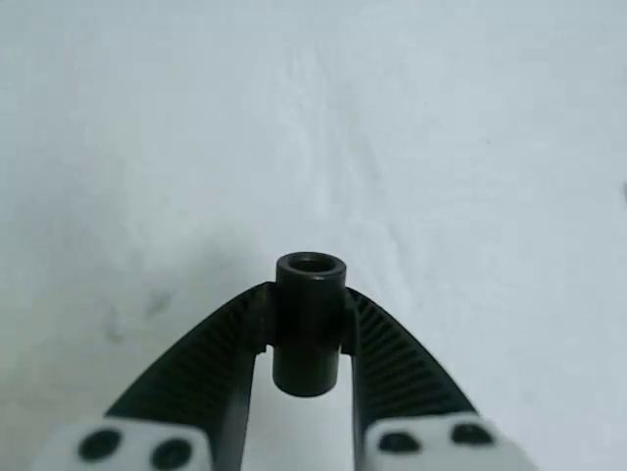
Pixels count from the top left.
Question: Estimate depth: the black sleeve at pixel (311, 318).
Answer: Approximately 12.4 centimetres.

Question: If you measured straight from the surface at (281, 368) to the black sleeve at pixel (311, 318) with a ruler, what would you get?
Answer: Estimated: 2.0 centimetres.

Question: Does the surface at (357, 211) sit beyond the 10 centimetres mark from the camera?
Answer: yep

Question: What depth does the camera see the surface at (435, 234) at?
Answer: Depth: 18.1 centimetres.

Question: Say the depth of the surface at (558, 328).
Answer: 17.1 centimetres or so.

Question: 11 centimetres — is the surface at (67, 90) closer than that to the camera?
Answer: nope

